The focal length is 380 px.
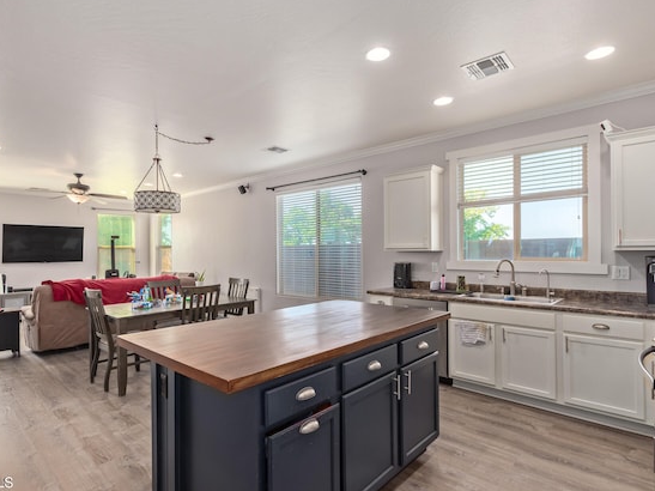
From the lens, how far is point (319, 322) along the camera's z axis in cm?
230

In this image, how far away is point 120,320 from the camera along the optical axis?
136 inches

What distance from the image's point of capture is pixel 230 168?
5.84 m

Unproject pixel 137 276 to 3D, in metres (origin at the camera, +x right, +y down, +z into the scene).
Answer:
(-4.67, 0.75, 9.19)

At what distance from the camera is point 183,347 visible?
167 centimetres

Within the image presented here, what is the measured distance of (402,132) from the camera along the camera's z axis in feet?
14.0

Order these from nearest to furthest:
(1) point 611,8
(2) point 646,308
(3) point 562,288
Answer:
(1) point 611,8, (2) point 646,308, (3) point 562,288

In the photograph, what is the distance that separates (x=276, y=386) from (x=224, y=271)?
19.7ft

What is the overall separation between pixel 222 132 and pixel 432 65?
2.33m

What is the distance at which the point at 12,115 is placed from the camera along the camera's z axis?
3443 mm

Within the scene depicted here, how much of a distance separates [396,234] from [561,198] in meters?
1.60

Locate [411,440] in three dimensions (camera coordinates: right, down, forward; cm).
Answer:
(48, 113, 223)

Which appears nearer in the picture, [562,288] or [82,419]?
[82,419]

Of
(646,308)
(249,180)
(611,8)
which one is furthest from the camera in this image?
(249,180)

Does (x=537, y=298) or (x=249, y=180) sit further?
(x=249, y=180)

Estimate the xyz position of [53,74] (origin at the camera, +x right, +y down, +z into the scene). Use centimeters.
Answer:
(-196, -122, 268)

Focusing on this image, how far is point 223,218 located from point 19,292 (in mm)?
4135

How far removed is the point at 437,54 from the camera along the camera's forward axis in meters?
2.57

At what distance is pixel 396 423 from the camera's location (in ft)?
6.93

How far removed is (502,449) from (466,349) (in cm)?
108

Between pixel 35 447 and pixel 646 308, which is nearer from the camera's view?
pixel 35 447

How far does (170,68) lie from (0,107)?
1.85m

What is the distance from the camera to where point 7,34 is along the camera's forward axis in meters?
2.16
